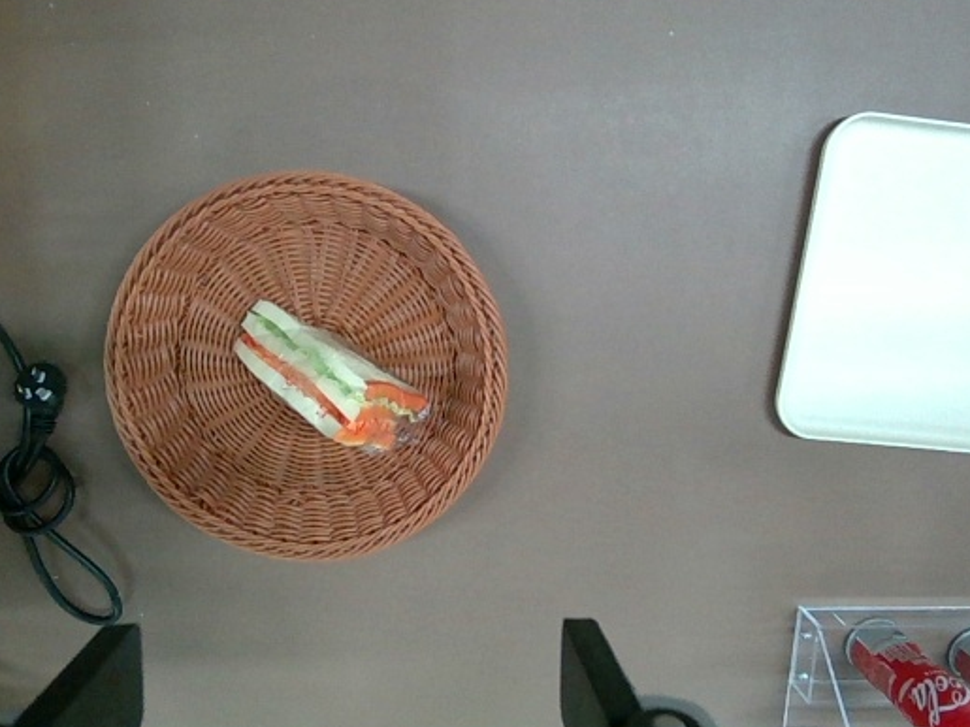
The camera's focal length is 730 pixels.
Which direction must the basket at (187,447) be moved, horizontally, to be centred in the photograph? right
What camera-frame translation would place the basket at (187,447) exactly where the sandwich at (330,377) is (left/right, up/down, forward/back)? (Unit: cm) right: 12.7 centimeters; up: 5.9 centimeters; back: 8.9 centimeters
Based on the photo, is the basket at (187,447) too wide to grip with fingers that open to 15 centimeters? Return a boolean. true
